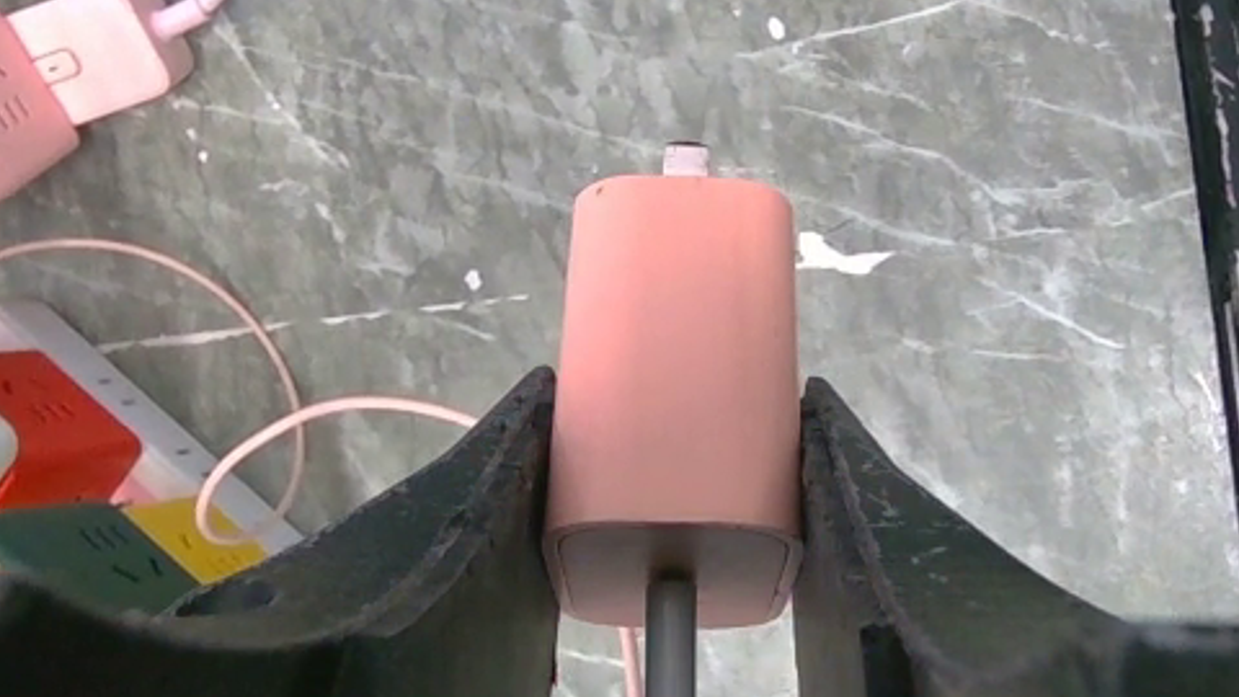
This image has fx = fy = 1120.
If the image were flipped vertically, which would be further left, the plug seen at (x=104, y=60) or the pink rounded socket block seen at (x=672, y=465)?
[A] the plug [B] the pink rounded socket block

[A] the plug

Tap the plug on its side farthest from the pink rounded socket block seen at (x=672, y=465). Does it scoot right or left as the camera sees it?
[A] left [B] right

[B] right

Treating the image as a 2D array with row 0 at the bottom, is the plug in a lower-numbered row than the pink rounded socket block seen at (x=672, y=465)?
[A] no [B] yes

[A] no

